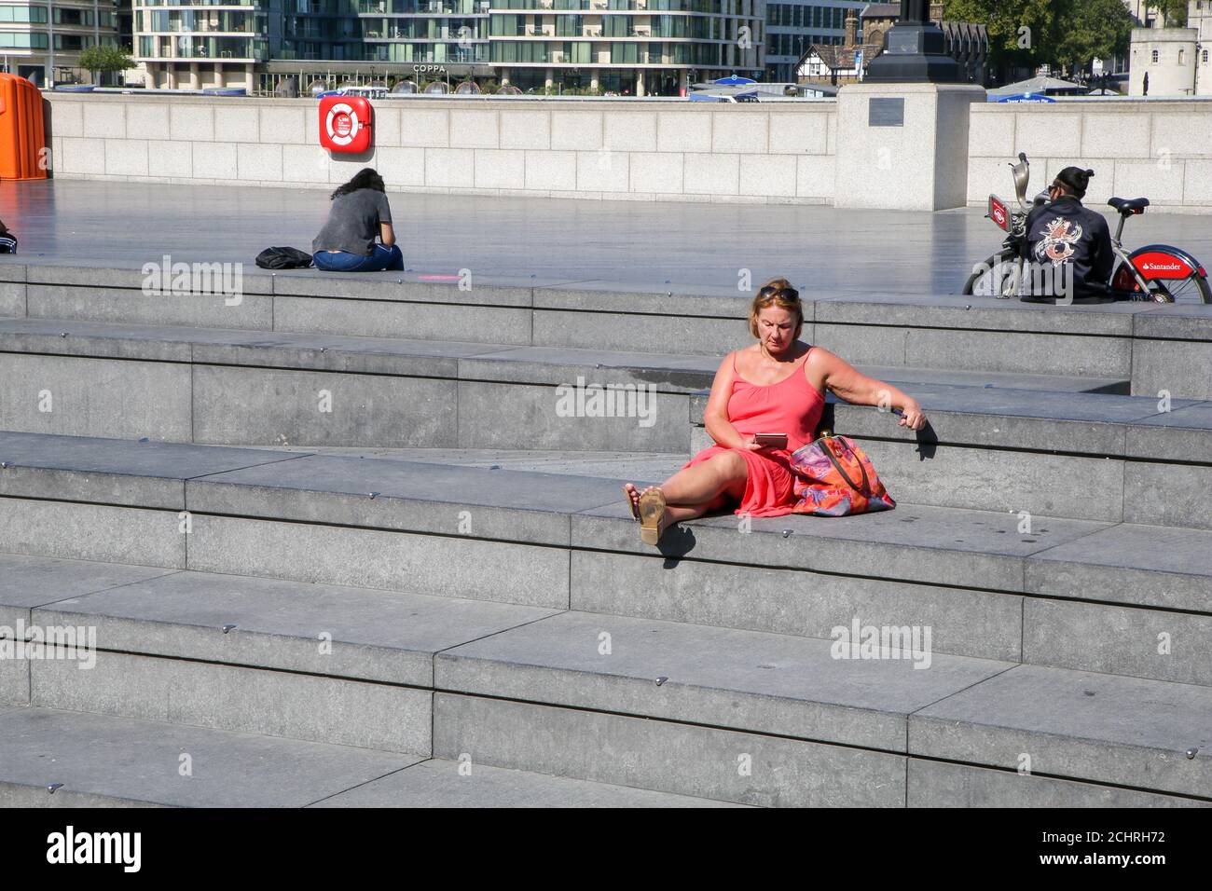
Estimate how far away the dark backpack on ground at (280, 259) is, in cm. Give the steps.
Edges: (254, 258), (312, 258)
Real size ≈ 40.4 cm
Size in the image = 312 − 254 = 58 px
Focal length ≈ 1570 px
Depth = focal length × real size / size in the image = 1570 × 40.4 / 58 = 1093.6 cm
